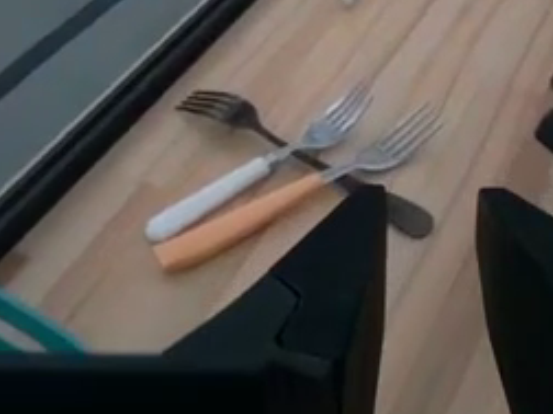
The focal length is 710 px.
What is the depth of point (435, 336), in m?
0.392
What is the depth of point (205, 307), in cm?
40.4
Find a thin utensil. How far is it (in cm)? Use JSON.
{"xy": [325, 130], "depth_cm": 49.2}
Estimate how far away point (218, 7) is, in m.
0.573
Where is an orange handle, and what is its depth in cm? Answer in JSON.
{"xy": [220, 235], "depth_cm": 43.1}
